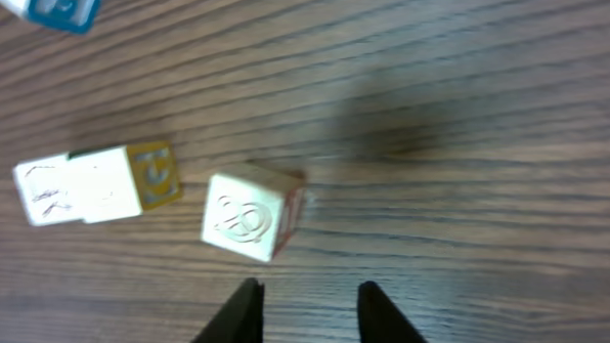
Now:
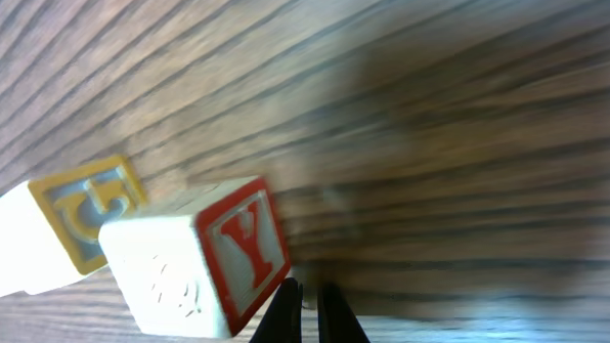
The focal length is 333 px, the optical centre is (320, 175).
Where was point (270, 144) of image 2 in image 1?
[277, 154]
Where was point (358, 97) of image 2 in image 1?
[332, 140]
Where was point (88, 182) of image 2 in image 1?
[150, 155]
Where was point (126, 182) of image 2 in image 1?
[168, 160]
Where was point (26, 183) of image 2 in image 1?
[121, 148]
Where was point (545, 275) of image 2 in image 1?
[406, 244]
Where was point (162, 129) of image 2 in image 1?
[205, 131]
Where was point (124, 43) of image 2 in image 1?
[194, 75]
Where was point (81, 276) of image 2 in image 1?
[141, 212]
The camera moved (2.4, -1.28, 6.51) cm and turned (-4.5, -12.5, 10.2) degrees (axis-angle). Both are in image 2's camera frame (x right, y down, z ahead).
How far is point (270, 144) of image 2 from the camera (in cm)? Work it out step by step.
Same point in image 1: (277, 154)
Lens distortion: small
Without the rotation = (277, 154) rotated by (4.5, 12.5, -10.2) degrees = (344, 129)
Parallax in x = 344 − 270 = 74 px
Pixels from centre = 344 − 320 = 24 px
Depth = (focal length × move right − pixels from centre × move ahead) ÷ parallax = (333 × 2.4 − 24 × 6.51) ÷ 74 = (799.2 − 156.24) ÷ 74 = 642.96 ÷ 74 = 8.7 cm
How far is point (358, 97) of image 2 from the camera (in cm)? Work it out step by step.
Same point in image 1: (332, 140)
Lens distortion: small
Without the rotation = (332, 140) rotated by (4.5, 12.5, -10.2) degrees = (398, 104)
Parallax in x = 398 − 358 = 40 px
Pixels from centre = 398 − 320 = 78 px
Depth = (focal length × move right − pixels from centre × move ahead) ÷ parallax = (333 × 2.4 − 78 × 6.51) ÷ 40 = (799.2 − 507.78) ÷ 40 = 291.42 ÷ 40 = 7.3 cm
